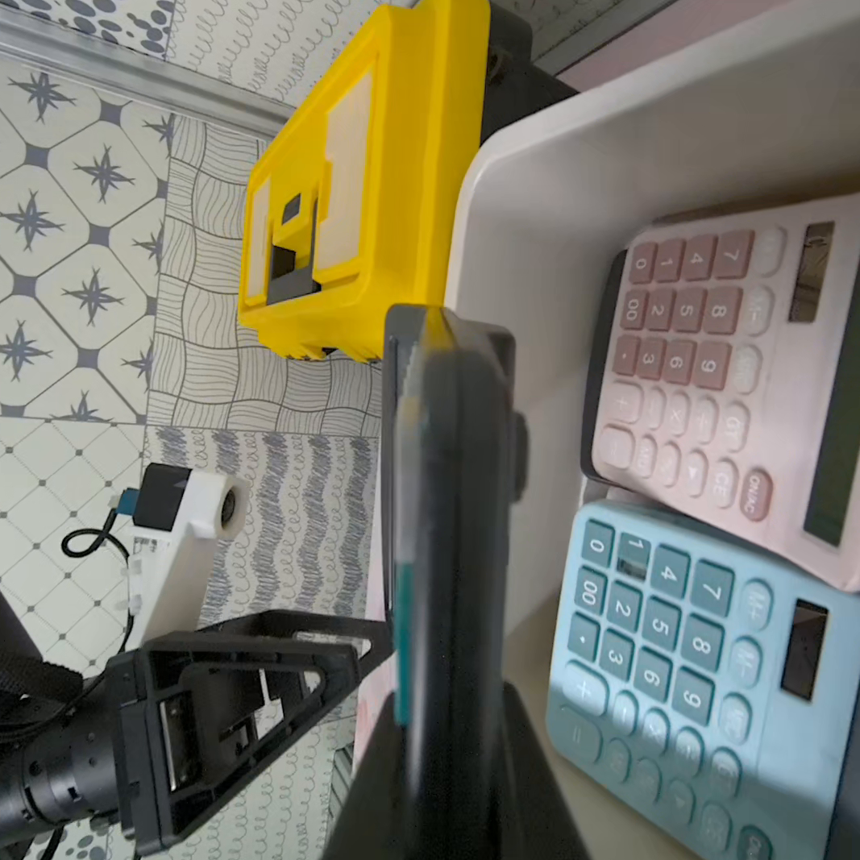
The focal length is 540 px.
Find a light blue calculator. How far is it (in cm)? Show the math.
Location: (734, 680)
Edge pixels: (691, 849), (760, 551)
Apparent size = √((760 - 691)² + (849 - 551)²) = 306 px
True size ≈ 11.8 cm
Depth = focal length × true size / apparent size = 540 × 11.8 / 306 = 20.8 cm
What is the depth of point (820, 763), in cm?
18.1
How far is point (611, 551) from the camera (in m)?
0.247
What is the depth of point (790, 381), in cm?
19.4
